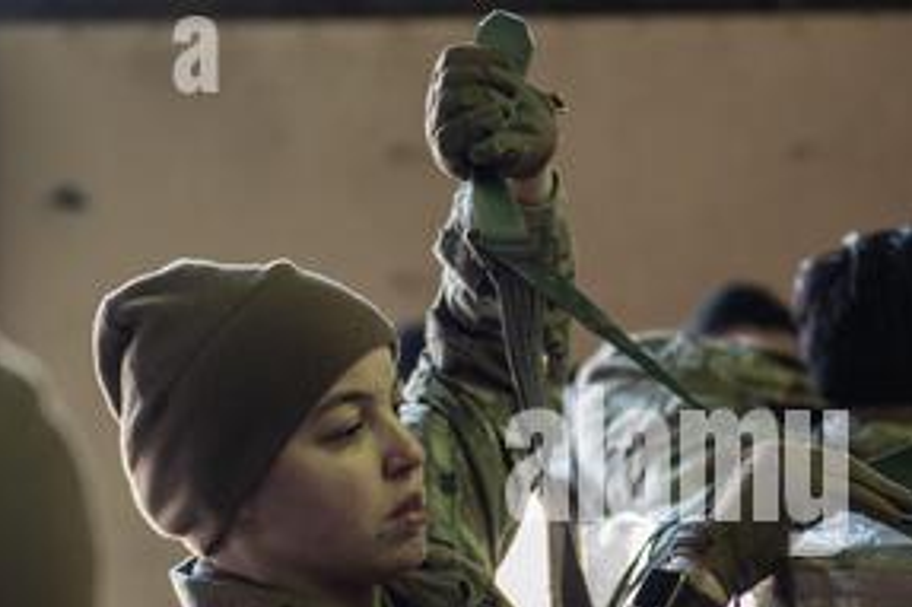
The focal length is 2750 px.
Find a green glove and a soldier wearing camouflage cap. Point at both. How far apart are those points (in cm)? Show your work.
Green glove: at (487, 115), depth ≈ 245.6 cm
Soldier wearing camouflage cap: at (389, 605), depth ≈ 242.5 cm
Offset in the image plane ≈ 44.4 cm
Depth offset = 245.6 − 242.5 = 3.1 cm
Straight-line distance = √(offset in the image plane² + depth offset²) = √(44.4² + 3.1²) = 44.5 cm
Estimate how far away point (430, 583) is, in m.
2.445
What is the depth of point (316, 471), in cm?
231.3
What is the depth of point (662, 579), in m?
2.264
